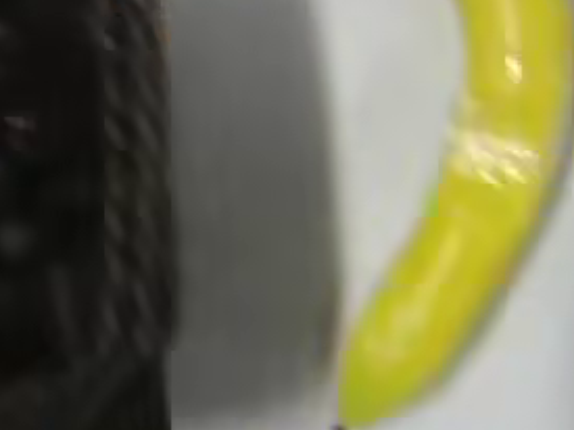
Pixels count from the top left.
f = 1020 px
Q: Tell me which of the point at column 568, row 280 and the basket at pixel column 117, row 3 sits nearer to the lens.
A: the basket at pixel column 117, row 3
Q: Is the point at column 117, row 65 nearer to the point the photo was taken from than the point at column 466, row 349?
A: yes
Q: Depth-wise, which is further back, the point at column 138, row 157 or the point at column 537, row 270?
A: the point at column 537, row 270
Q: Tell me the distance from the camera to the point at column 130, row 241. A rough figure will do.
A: about 0.24 meters
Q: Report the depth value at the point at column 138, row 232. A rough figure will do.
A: about 0.24 meters
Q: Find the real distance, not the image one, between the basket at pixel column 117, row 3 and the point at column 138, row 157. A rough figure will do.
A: about 0.04 meters
